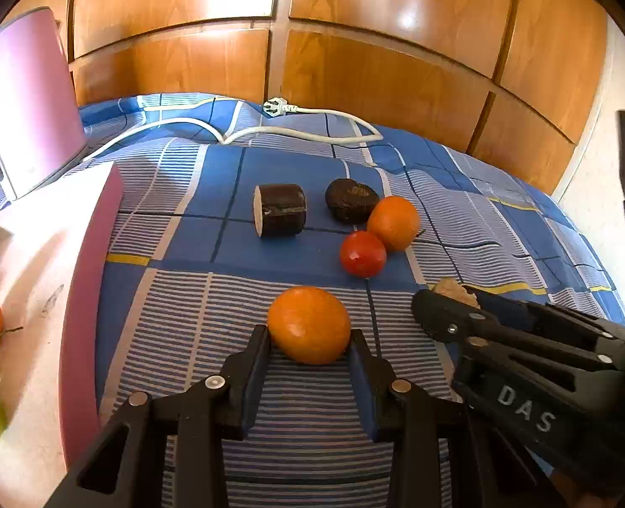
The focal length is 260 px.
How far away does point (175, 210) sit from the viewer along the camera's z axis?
169mm

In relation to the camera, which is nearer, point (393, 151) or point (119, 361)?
point (119, 361)

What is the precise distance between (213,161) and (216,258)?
0.101 metres

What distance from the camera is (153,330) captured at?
106mm

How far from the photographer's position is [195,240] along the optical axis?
0.503 feet

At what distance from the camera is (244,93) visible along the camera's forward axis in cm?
32.9

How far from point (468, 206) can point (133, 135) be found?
0.417m

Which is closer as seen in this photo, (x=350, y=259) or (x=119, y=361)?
(x=119, y=361)

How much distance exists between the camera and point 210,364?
101 mm

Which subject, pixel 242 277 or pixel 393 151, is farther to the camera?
pixel 393 151

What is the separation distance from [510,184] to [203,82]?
534 mm

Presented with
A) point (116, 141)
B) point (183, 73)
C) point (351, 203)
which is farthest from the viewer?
point (183, 73)

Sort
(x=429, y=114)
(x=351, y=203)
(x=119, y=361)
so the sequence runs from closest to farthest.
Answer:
(x=119, y=361) → (x=351, y=203) → (x=429, y=114)

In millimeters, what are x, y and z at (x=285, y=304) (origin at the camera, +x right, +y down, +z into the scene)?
(-11, 21, 107)

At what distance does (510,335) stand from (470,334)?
0.019 metres

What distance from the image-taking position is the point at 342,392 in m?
0.103

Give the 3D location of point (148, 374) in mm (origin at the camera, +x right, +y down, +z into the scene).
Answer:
(-73, 53, 89)

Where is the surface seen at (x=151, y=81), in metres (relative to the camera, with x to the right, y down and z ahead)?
(-0.249, -0.276, 0.281)

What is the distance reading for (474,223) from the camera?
228 mm

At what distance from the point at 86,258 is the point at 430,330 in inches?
7.17

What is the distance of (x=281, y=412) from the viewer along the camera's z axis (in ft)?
0.303

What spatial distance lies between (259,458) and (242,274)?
96 millimetres

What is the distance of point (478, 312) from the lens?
0.314 ft
